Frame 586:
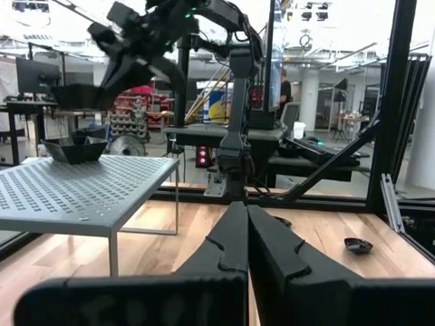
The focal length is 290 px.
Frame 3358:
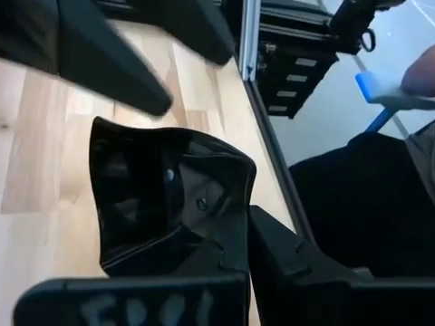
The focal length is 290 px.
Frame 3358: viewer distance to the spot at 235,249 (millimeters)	71
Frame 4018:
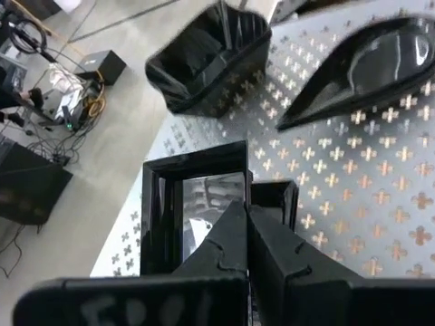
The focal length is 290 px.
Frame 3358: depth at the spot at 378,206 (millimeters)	562
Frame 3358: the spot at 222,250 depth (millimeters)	69
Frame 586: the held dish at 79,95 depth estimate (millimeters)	430
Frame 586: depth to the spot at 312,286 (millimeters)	50
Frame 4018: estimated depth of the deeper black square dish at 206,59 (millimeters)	266
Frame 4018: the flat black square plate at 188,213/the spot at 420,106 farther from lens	spot at 420,106
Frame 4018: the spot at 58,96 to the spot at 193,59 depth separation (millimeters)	2352
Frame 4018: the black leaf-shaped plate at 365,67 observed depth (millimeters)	167
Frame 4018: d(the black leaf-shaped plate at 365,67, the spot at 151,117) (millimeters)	2046
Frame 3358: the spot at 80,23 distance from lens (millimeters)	90
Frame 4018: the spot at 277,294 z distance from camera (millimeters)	68
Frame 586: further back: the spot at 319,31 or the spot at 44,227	spot at 319,31
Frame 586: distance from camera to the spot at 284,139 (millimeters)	1169
